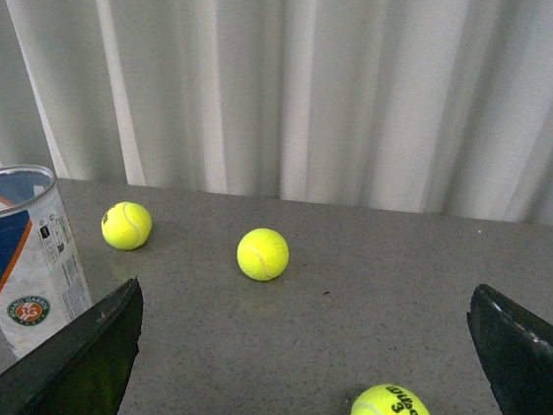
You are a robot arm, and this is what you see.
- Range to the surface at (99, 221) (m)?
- 0.624 m
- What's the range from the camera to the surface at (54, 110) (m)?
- 0.657 m
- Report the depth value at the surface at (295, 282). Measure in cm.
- 51.9 cm
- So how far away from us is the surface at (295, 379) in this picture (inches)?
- 15.7 in
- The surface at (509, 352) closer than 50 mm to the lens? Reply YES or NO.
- NO
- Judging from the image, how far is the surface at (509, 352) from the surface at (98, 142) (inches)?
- 30.0 in
